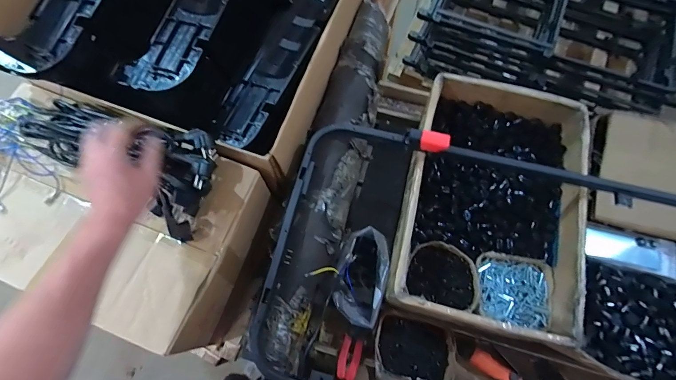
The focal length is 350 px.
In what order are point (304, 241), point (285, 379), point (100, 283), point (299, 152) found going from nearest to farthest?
point (100, 283), point (285, 379), point (304, 241), point (299, 152)

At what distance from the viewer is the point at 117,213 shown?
0.449 m

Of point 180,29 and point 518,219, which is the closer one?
point 180,29

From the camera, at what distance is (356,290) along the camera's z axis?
2.707 ft

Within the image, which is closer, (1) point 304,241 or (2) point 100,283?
(2) point 100,283

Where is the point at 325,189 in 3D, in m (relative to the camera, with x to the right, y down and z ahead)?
(-0.025, 0.000, 0.706)

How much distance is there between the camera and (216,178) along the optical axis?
2.140 ft

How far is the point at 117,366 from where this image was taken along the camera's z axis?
1.365 metres

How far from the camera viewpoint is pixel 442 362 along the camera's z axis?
2.461ft

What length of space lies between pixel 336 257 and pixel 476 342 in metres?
0.400

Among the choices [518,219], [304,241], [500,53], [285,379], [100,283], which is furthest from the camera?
[500,53]

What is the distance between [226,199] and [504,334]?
0.559 m

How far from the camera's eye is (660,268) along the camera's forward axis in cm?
81.7

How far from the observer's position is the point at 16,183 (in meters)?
0.656

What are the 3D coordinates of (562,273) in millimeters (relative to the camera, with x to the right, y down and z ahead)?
(470, 175, 731)

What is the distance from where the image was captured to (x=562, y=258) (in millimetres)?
750

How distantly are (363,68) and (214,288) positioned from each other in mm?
570

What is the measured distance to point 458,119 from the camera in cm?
87.1

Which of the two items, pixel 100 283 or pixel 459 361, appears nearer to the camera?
pixel 100 283

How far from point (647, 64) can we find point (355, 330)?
6.697 ft

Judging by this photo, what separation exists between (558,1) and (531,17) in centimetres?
33.2

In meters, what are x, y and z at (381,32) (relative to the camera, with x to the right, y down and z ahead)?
(0.107, -0.389, 0.862)

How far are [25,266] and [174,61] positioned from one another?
0.454 m
